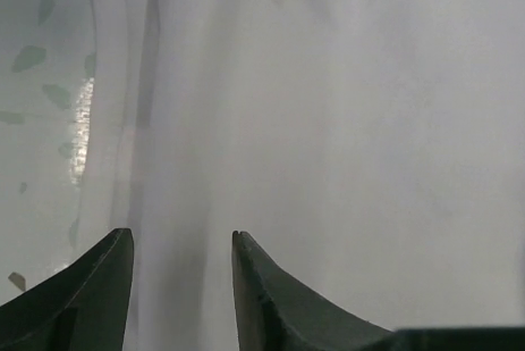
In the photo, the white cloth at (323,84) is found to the right of the gripper.
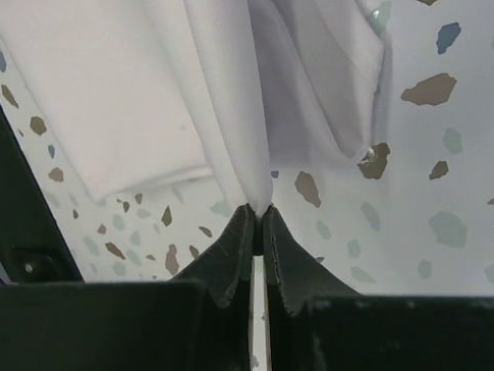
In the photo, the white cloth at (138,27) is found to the left of the gripper.
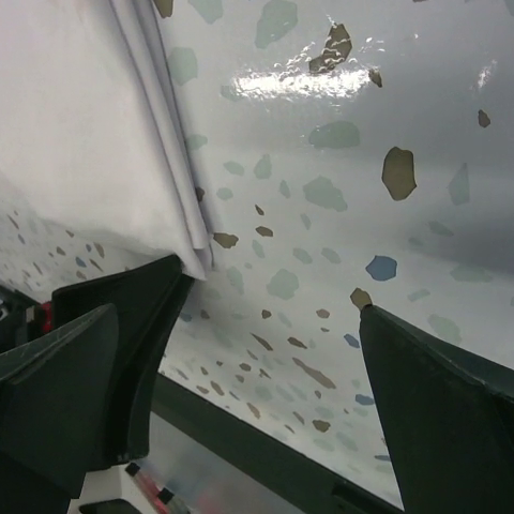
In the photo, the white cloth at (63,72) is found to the left of the gripper.
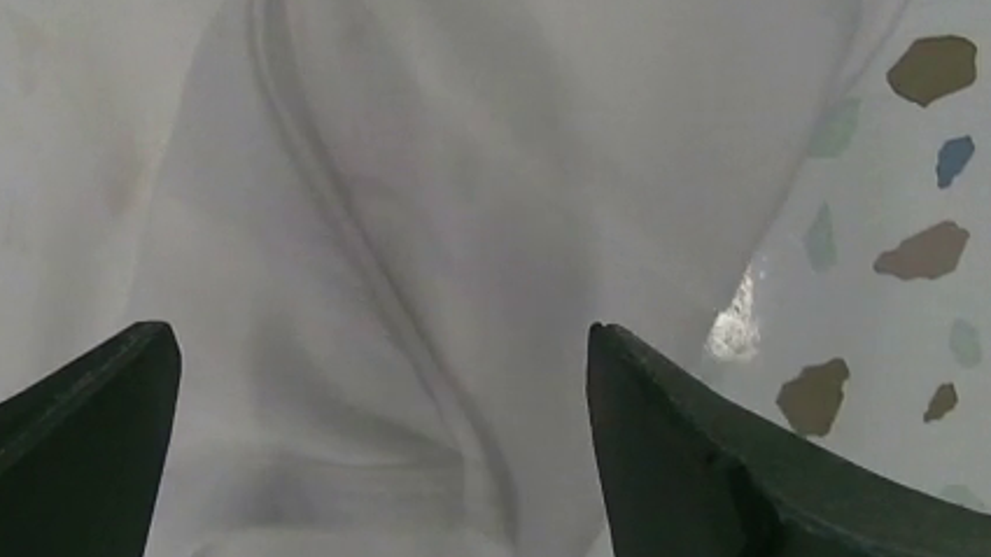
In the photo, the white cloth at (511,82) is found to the right of the gripper.
